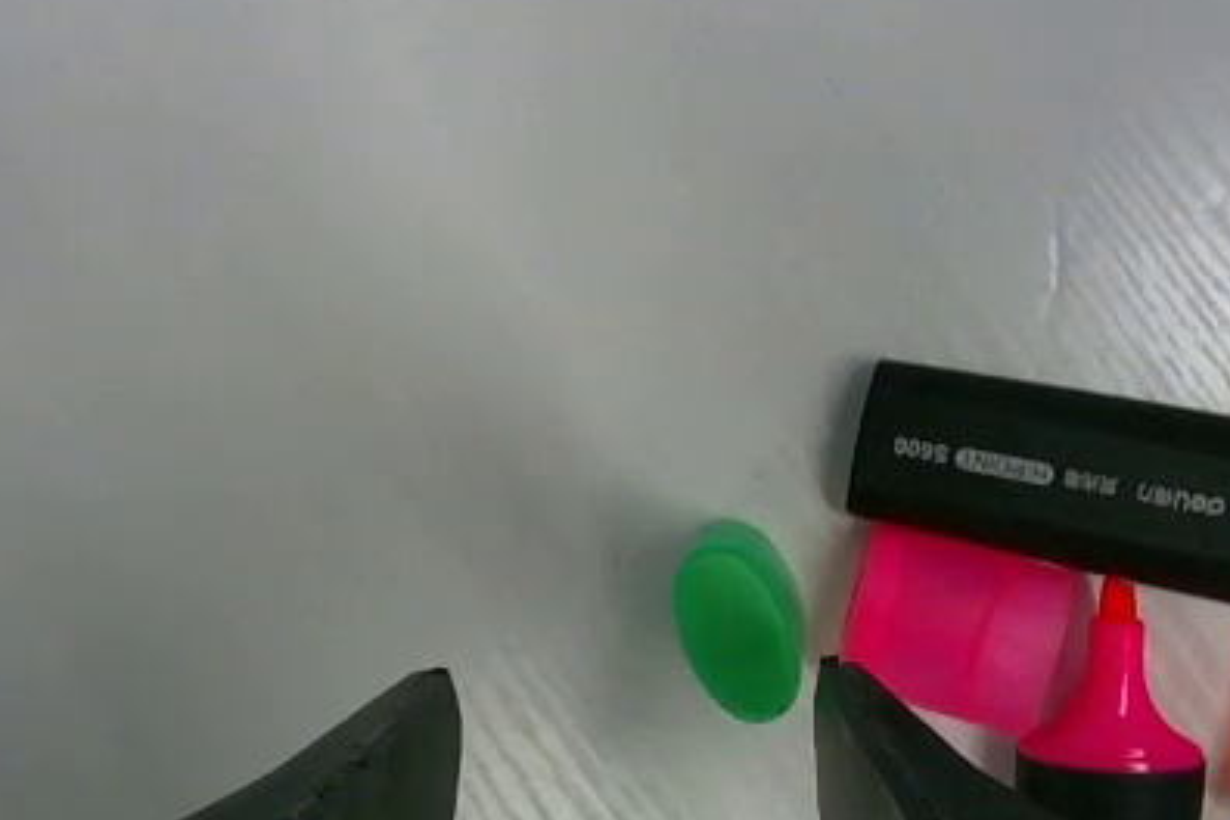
From this photo, how wide is the purple cap @ 964,625 (centimeters)? Maybe 3.2 cm.
Camera distance of the purple cap @ 964,625 (centimeters)? Looks like 18.4 cm.
teleop here, will the green cap @ 737,601 fit between the pads at 4.7 cm open? (yes/no) Yes
Check the length of the green cap @ 737,601. [centimeters] 3.0 cm.
Depth estimate for the green cap @ 737,601, please. [centimeters] Around 18.5 cm.
